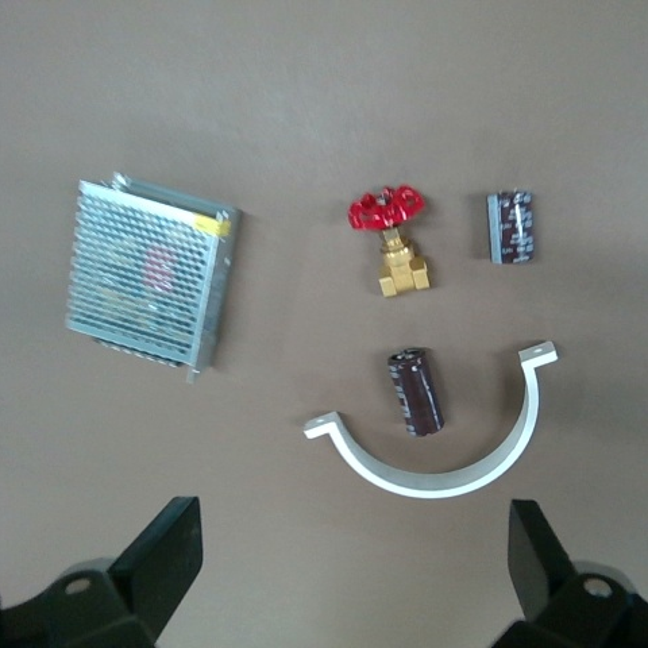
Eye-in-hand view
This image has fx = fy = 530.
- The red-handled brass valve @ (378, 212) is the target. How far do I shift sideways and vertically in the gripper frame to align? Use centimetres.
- right: 0.4 centimetres and up: 12.2 centimetres
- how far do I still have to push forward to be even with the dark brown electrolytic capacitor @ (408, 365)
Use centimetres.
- 22.2 centimetres
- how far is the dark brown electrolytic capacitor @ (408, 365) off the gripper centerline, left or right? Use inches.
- right: 1.0 inches
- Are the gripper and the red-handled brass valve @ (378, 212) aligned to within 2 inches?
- nope
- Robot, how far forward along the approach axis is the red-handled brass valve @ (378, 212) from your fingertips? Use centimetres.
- 18.7 centimetres
